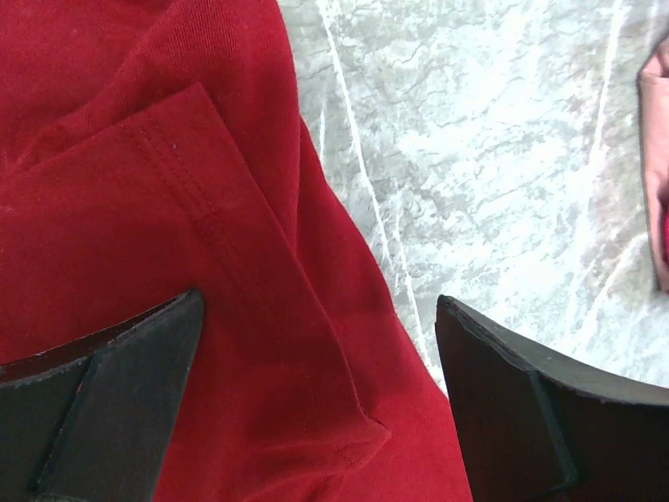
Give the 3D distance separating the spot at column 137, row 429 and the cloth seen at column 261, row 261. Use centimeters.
6.8
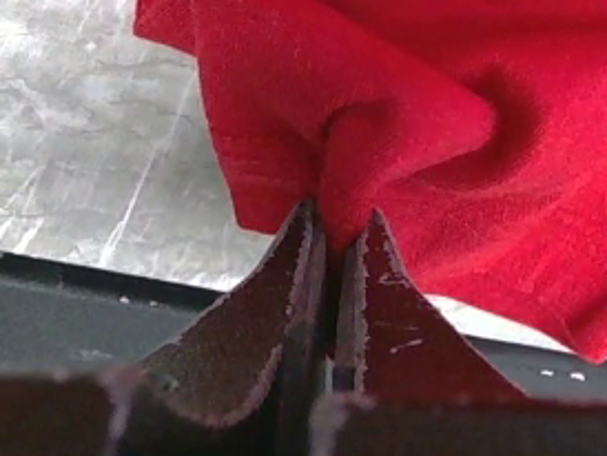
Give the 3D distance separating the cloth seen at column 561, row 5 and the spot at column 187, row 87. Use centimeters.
7.9
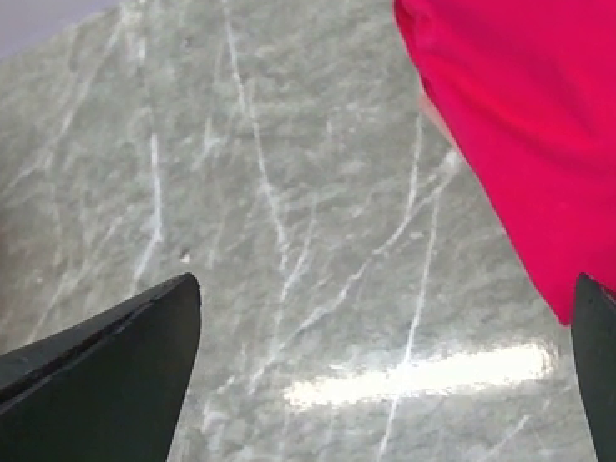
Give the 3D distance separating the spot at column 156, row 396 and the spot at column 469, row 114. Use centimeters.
27.6
